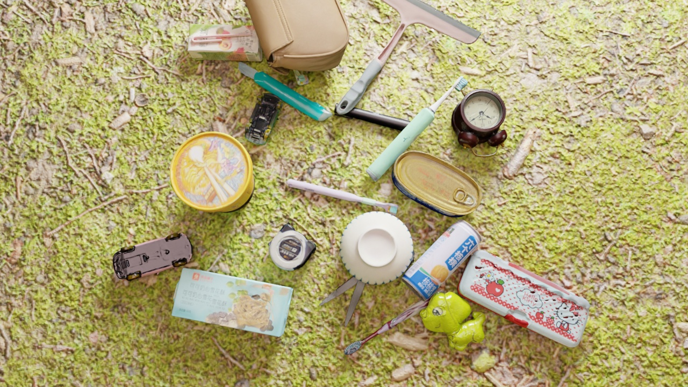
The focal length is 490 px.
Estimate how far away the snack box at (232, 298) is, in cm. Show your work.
Edge pixels: (175, 290), (288, 312)
True span ≈ 17.9 cm
Apparent span = sqrt((288 - 175)^2 + (312 - 290)^2) = 115 px
Distance = focal length * true span / apparent span = 490 * 17.9 / 115 = 76.3 cm
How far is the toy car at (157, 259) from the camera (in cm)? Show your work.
Edge pixels: (113, 267), (192, 246)
True span ≈ 13.0 cm
Apparent span = sqrt((192 - 113)^2 + (267 - 246)^2) = 82 px
Distance = focal length * true span / apparent span = 490 * 13.0 / 82 = 77.7 cm
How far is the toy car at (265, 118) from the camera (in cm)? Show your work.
Edge pixels: (273, 94), (252, 143)
True span ≈ 8.9 cm
Apparent span = sqrt((273 - 252)^2 + (143 - 94)^2) = 53 px
Distance = focal length * true span / apparent span = 490 * 8.9 / 53 = 82.3 cm
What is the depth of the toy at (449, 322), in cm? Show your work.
Edge pixels: (429, 300), (482, 341)
True span ≈ 10.5 cm
Apparent span = sqrt((482 - 429)^2 + (341 - 300)^2) = 67 px
Distance = focal length * true span / apparent span = 490 * 10.5 / 67 = 76.8 cm
